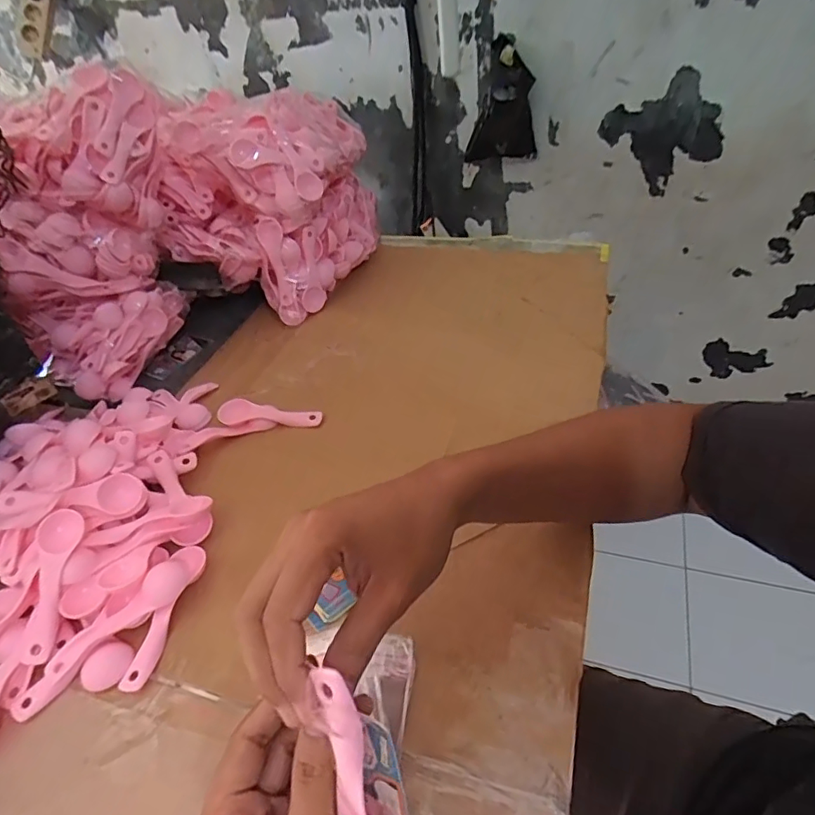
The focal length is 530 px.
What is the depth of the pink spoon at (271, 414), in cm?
57.7
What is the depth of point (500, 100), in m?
0.99
